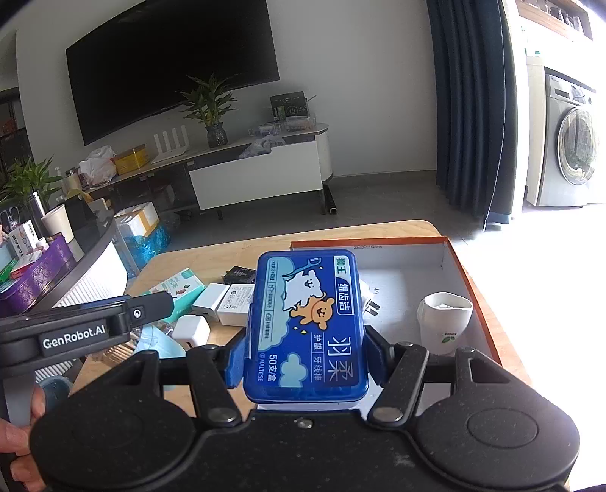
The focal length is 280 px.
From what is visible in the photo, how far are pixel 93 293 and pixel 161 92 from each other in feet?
4.324

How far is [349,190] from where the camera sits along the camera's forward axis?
164.5 cm

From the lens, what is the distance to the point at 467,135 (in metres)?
1.056

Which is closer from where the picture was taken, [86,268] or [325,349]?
[325,349]

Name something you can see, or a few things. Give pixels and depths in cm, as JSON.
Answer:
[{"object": "orange-edged cardboard tray", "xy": [450, 260], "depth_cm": 33.6}, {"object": "blue floss-pick box", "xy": [306, 325], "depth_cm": 11.9}]

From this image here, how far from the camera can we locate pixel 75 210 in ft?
2.116

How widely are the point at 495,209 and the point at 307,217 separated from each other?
37.15 inches

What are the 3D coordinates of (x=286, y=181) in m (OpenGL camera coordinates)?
(-0.082, 0.381, -1.221)

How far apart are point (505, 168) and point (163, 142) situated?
183.1cm

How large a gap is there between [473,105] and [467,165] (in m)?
0.300

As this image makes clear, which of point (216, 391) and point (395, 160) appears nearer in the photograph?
point (216, 391)

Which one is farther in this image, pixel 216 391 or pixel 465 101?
pixel 465 101

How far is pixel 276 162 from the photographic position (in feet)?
3.826

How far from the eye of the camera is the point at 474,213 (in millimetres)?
1185

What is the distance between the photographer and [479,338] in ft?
0.763

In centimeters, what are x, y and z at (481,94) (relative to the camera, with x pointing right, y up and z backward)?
(75.6, 73.6, -86.2)

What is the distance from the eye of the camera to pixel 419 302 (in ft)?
1.070

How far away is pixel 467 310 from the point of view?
232mm
